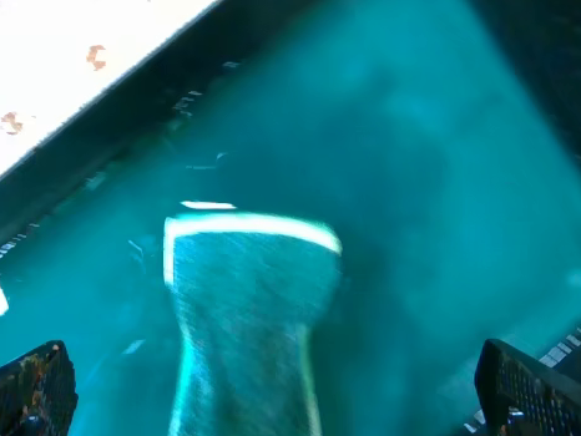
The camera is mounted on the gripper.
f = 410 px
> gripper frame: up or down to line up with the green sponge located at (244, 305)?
Move the gripper down.
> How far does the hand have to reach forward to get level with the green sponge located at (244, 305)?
Around 5.1 centimetres forward.
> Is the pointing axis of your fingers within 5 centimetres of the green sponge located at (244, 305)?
Yep.
